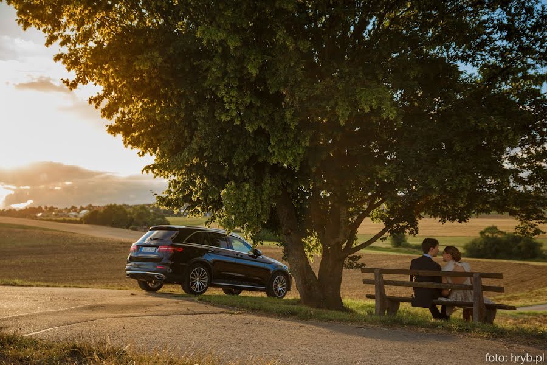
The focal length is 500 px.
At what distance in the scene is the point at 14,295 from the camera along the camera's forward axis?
1190cm

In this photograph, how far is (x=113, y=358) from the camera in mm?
5340

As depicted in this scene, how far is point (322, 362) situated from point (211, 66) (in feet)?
24.4

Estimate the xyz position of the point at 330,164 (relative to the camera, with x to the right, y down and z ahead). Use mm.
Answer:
(1517, -474, 13242)

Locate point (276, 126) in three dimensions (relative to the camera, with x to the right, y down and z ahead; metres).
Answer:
(0.08, -1.31, 11.68)

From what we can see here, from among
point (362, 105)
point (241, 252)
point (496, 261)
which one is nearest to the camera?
point (362, 105)

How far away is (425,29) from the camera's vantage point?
12.4 metres

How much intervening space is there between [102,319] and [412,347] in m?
4.94

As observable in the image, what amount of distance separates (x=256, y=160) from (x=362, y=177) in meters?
2.72

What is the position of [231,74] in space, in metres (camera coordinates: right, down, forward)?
(-0.92, -2.39, 11.10)

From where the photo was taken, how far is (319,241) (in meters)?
16.8

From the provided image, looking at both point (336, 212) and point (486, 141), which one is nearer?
point (486, 141)

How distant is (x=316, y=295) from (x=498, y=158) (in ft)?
20.1

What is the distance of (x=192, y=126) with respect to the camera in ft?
40.4

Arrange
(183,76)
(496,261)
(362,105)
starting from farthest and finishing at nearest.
(496,261) > (183,76) > (362,105)

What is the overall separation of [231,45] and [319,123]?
2965 mm

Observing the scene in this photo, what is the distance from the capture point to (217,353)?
6.07 m

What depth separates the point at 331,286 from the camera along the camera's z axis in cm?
1516

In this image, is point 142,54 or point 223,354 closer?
point 223,354

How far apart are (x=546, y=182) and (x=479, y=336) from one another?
6.17m

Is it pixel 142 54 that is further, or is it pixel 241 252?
pixel 241 252

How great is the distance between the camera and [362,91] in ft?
34.6

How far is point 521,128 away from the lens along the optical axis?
12.2 meters
